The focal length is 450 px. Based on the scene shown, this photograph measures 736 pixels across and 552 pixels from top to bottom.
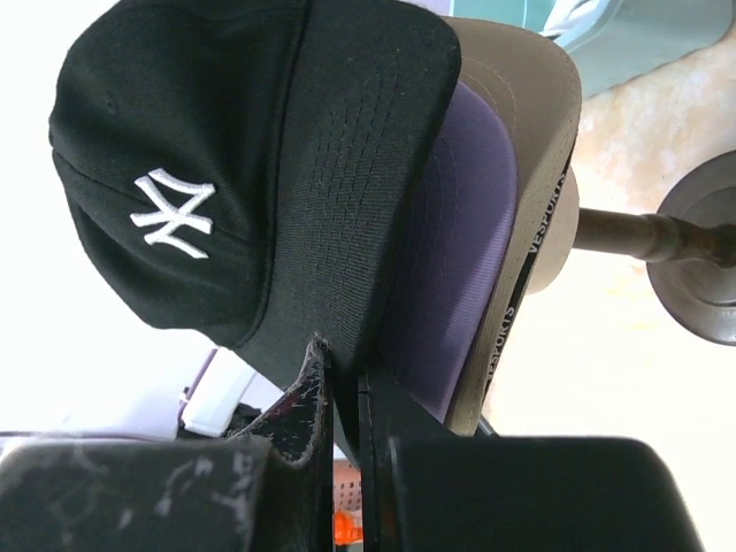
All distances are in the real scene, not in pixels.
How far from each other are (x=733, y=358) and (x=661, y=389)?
0.240 ft

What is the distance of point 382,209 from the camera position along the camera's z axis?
120 mm

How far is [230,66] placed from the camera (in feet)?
0.56

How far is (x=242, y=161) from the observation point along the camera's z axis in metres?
0.17

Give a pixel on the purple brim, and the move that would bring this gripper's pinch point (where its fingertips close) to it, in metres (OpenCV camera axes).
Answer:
[466,230], offset (0.031, -0.034, -0.023)

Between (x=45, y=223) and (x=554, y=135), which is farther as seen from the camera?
(x=45, y=223)

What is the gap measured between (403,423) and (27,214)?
35.57 inches

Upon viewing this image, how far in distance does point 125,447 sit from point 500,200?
0.11 meters

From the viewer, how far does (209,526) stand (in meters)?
0.03

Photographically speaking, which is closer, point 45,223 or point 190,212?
point 190,212

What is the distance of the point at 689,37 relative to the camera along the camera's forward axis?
0.37 meters

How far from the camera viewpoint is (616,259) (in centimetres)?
47.2

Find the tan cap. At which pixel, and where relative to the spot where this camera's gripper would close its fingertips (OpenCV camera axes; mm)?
(523, 92), offset (48, -73, -23)

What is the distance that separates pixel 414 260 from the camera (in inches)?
5.43

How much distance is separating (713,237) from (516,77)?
307 mm

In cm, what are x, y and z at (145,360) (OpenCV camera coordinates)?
(-44.3, 16.1, 89.2)

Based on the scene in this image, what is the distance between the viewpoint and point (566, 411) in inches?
20.97

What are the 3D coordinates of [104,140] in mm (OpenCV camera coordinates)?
(-99, -52, 167)

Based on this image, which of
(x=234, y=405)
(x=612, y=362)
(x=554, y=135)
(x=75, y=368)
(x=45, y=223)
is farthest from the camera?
(x=75, y=368)
